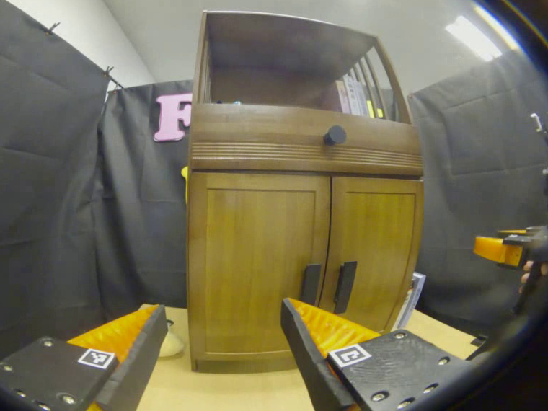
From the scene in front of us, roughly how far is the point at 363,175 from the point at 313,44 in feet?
2.120

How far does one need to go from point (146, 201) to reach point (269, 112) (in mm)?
906

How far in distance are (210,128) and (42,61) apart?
3.401ft

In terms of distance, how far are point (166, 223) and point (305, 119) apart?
91.6cm

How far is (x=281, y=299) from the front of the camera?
1.583 ft

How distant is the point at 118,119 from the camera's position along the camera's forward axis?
103.0 centimetres

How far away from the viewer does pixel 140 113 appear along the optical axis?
3.632ft

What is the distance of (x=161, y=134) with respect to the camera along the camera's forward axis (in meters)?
1.128

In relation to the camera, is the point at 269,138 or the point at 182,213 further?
the point at 182,213

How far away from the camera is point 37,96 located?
471 millimetres

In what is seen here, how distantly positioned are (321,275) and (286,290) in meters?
0.085

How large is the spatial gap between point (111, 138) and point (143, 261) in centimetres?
80.5

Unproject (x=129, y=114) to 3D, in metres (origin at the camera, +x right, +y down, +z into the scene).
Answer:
(-0.844, -0.630, 1.084)

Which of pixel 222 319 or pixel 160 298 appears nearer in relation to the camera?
pixel 222 319

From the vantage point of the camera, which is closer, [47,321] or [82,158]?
[47,321]

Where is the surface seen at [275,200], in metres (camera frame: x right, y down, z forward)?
(0.003, -0.010, 0.466)

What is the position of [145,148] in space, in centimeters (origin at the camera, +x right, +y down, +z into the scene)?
(-69.4, -35.7, 108.1)

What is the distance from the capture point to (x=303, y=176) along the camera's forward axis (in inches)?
18.78

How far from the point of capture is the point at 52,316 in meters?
0.535

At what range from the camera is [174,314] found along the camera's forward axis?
875 millimetres

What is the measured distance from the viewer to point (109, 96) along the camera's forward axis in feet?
3.382
